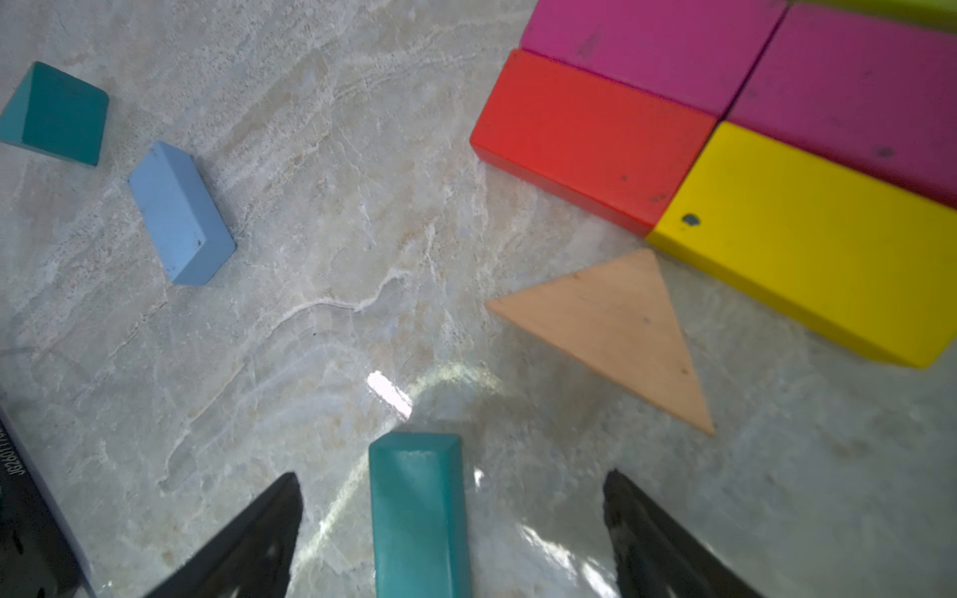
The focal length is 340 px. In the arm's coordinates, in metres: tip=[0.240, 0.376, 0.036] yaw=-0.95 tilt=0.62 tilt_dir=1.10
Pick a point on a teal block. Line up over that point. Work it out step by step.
Teal block: pixel (416, 487)
Spot straight below the gripper: (481, 459)
Error right in the picture ~ -0.017 m
Error up in the picture ~ -0.005 m
Picture right, in the arm's axes = (cos(yaw), sin(yaw)) = (cos(-0.95), sin(-0.95)) = (0.582, -0.813)
Picture up, in the arm's axes = (-sin(yaw), cos(yaw)) = (0.813, 0.582)
Move = error right * picture right + error up * picture up = -0.017 * (0.582, -0.813) + (-0.005) * (0.813, 0.582) = (-0.014, 0.011) m
Target = tip + move = (0.240, 0.376) + (-0.014, 0.011) = (0.226, 0.387) m
Distance to move = sqrt((-0.014)**2 + 0.011**2) = 0.018 m
Already lined up (within 0.02 m)? 0.018 < 0.02, so yes
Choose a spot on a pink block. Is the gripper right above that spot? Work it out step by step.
Pink block: pixel (683, 48)
Spot straight below the gripper: (481, 459)
Error right in the picture ~ 0.061 m
Error up in the picture ~ 0.113 m
Picture right, in the arm's axes = (cos(yaw), sin(yaw)) = (cos(-0.95), sin(-0.95)) = (0.582, -0.813)
Picture up, in the arm's axes = (-sin(yaw), cos(yaw)) = (0.813, 0.582)
Move = error right * picture right + error up * picture up = 0.061 * (0.582, -0.813) + 0.113 * (0.813, 0.582) = (0.127, 0.016) m
Target = tip + move = (0.240, 0.376) + (0.127, 0.016) = (0.367, 0.392) m
Distance to move = sqrt(0.127**2 + 0.016**2) = 0.128 m
Lined up (within 0.02 m)? 0.128 >= 0.02, so no
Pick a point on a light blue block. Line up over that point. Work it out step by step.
Light blue block: pixel (194, 243)
Spot straight below the gripper: (481, 459)
Error right in the picture ~ -0.124 m
Error up in the picture ~ 0.076 m
Picture right, in the arm's axes = (cos(yaw), sin(yaw)) = (cos(-0.95), sin(-0.95)) = (0.582, -0.813)
Picture up, in the arm's axes = (-sin(yaw), cos(yaw)) = (0.813, 0.582)
Move = error right * picture right + error up * picture up = -0.124 * (0.582, -0.813) + 0.076 * (0.813, 0.582) = (-0.010, 0.145) m
Target = tip + move = (0.240, 0.376) + (-0.010, 0.145) = (0.230, 0.521) m
Distance to move = sqrt((-0.010)**2 + 0.145**2) = 0.145 m
Already lined up (within 0.02 m)? 0.145 >= 0.02, so no
